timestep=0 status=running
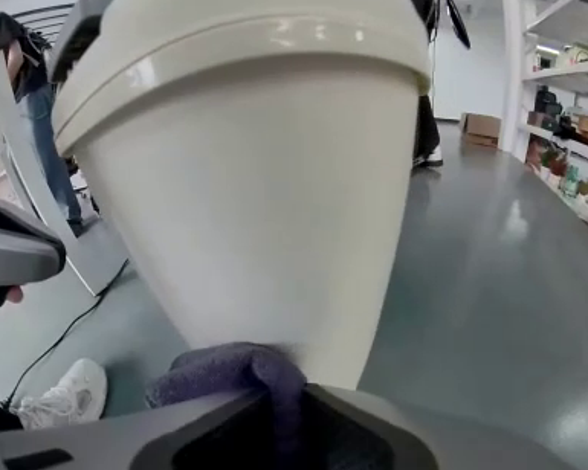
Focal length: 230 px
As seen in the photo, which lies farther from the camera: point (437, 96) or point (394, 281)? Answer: point (437, 96)
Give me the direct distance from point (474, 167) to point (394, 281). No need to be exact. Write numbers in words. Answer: one hundred thirty-six centimetres
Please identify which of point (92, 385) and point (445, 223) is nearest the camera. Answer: point (92, 385)
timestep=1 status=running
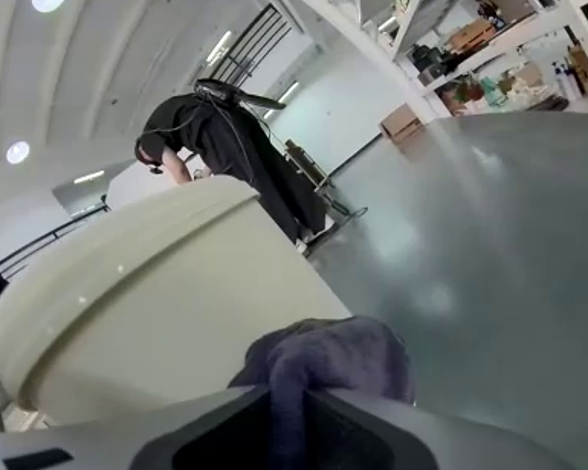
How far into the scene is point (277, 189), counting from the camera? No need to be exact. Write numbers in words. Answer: one hundred forty centimetres
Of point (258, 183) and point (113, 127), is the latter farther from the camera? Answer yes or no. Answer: yes
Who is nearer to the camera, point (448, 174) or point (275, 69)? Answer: point (448, 174)
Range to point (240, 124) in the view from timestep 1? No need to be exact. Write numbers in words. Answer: one hundred twenty-nine centimetres
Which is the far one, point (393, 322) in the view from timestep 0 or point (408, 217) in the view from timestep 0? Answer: point (408, 217) in the view from timestep 0
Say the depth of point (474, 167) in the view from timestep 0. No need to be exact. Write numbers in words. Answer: one hundred twenty-nine centimetres
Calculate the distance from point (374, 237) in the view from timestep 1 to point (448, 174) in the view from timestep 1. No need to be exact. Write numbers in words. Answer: forty-one centimetres
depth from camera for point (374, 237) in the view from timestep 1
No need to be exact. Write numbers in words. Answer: ninety-two centimetres
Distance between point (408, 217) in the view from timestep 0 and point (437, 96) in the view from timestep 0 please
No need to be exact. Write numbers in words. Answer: five hundred thirty-three centimetres
